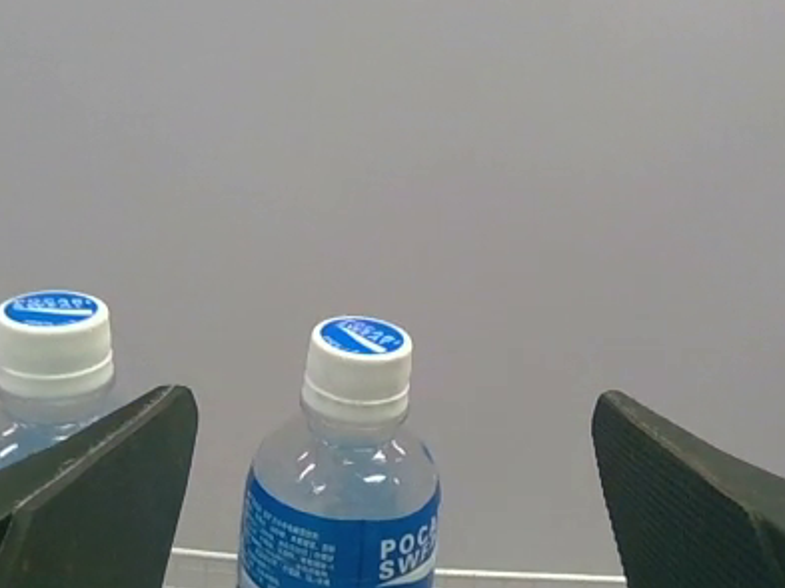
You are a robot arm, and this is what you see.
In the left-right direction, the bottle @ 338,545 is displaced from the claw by 0.015 metres to the left.
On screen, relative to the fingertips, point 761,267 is higher.
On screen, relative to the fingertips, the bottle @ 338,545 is lower.
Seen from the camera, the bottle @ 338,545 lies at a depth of 0.220 metres.
